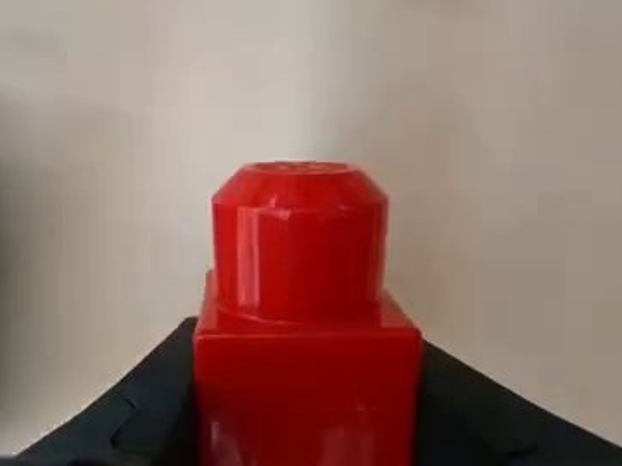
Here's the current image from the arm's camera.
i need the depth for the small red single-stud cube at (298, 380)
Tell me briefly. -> Its depth is about 7.8 centimetres.
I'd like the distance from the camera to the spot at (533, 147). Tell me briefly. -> I'd say 18.4 centimetres.
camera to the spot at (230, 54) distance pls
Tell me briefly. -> 18.5 centimetres from the camera.
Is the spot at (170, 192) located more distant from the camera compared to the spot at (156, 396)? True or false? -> true
